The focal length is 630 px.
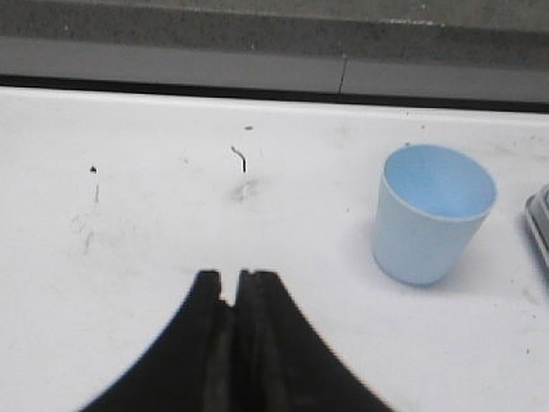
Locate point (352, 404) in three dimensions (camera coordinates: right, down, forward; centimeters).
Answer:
(0.9, 2.2, 7.3)

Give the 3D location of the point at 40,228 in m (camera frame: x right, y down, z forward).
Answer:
(-0.176, 0.017, 0.472)

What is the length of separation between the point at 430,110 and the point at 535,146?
9.9cm

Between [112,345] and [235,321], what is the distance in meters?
0.331

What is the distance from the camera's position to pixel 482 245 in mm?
505

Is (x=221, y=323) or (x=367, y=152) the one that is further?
(x=367, y=152)

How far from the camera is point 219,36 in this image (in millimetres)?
559

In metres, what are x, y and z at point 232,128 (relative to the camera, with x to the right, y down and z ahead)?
(-0.039, -0.071, 0.577)

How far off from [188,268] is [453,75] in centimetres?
32.3

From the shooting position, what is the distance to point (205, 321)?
0.092 metres

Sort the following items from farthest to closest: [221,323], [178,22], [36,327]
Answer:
[178,22] → [36,327] → [221,323]

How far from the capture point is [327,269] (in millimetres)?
473

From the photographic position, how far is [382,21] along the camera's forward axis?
550mm

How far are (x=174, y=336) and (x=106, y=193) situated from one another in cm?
43.4

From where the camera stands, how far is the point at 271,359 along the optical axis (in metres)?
0.083

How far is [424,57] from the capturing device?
22.80 inches

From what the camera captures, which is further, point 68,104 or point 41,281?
point 68,104

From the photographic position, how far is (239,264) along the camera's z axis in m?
0.467

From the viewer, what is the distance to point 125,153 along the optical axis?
539 mm

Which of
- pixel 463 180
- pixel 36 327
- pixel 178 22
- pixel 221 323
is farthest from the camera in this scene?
pixel 178 22

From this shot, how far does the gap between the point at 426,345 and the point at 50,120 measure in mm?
368

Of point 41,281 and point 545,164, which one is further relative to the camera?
point 545,164

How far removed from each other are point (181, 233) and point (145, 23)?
197mm
